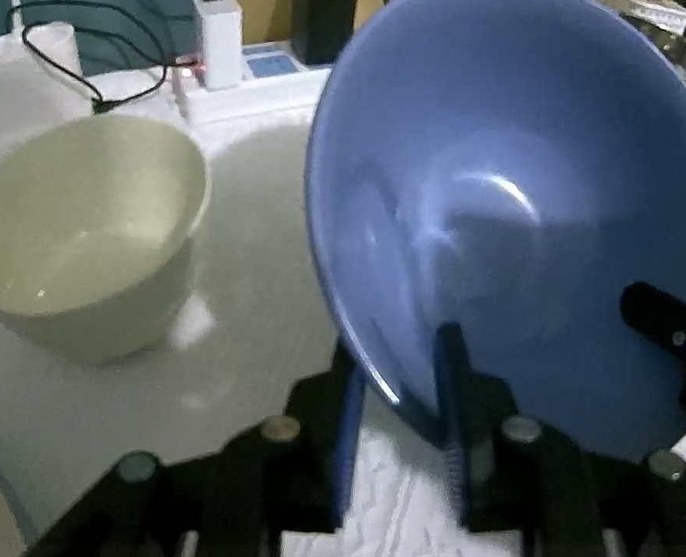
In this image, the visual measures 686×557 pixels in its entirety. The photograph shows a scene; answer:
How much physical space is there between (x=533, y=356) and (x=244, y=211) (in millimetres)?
172

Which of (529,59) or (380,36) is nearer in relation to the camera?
(380,36)

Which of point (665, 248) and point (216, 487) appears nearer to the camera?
point (216, 487)

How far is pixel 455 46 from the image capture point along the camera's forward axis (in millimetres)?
150

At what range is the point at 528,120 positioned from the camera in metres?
0.183

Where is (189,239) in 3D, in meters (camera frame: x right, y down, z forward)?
(-0.055, -0.013, 0.163)

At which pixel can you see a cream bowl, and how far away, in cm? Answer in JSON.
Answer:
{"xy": [83, 233], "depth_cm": 23.7}

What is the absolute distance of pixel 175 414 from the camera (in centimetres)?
18.6

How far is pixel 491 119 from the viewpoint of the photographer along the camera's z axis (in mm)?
183

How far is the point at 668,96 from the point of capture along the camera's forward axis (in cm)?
14.6

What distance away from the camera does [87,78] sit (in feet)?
1.099

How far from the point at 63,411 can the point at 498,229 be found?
0.682 feet

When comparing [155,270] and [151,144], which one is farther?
[151,144]

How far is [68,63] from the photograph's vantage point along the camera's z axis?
0.272 meters

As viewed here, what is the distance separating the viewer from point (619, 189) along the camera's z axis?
0.181 metres

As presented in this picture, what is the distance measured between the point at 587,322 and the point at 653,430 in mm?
61

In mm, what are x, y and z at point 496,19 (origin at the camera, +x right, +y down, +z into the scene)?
(53, -92, 144)

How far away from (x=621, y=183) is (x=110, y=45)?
379mm

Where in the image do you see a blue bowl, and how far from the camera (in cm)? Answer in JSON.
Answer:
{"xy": [516, 202], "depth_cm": 19.9}
